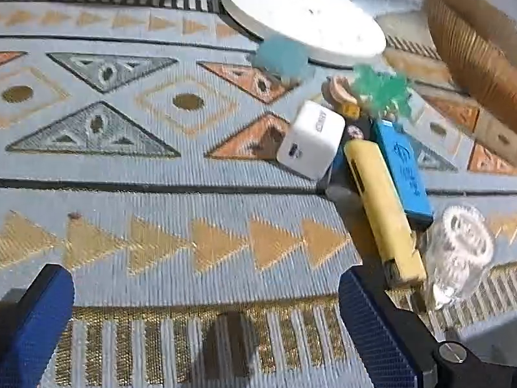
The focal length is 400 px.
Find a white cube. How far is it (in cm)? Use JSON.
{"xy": [310, 137], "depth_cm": 19.1}
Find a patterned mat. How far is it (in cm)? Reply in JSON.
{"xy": [91, 197], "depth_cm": 17.1}
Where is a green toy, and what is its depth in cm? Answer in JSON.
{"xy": [382, 90], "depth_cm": 25.1}
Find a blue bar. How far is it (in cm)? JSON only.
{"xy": [401, 171], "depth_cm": 20.9}
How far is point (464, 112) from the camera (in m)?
0.31
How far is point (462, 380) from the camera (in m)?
0.06
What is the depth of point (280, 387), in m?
0.13
